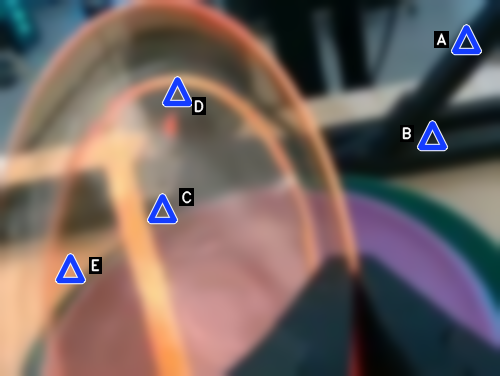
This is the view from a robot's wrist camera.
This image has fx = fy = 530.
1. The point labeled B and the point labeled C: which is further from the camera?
point labeled B
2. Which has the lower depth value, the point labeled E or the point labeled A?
point labeled E
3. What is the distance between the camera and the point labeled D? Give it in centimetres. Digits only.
15.2
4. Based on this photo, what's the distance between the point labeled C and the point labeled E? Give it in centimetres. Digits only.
3.7
